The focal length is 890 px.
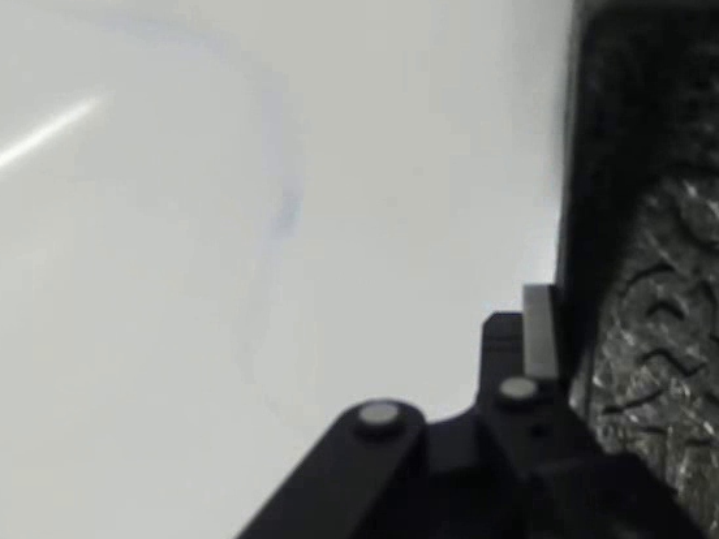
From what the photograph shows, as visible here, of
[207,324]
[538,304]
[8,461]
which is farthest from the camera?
[8,461]

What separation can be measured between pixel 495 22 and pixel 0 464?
0.211 meters

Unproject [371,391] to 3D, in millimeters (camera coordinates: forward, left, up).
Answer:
(227, -4, -30)

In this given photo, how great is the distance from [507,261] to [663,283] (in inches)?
2.24

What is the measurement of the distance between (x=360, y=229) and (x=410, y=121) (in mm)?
31

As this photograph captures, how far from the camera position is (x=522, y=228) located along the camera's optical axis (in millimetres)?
186

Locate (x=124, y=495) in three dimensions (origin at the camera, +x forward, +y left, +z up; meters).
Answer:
(0.286, 0.068, -0.067)

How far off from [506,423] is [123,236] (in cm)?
13.0

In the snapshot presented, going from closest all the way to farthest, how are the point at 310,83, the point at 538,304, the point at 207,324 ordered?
the point at 538,304 < the point at 310,83 < the point at 207,324

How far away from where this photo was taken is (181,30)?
0.599 feet

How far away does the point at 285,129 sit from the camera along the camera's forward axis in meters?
0.189

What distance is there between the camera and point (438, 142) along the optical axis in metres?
0.180

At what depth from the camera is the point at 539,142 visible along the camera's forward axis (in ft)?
0.568

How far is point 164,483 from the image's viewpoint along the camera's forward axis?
0.277 meters

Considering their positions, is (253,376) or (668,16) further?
(253,376)

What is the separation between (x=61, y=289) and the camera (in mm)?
238

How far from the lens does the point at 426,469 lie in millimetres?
119

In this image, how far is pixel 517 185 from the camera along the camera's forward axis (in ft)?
0.591

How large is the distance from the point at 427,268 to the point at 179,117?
61 mm

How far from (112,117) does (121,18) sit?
0.024 meters

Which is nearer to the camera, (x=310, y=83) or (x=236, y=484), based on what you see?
(x=310, y=83)

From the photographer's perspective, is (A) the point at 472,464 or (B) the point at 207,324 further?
(B) the point at 207,324

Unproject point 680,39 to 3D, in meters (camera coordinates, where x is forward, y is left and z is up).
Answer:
(0.118, -0.045, 0.032)
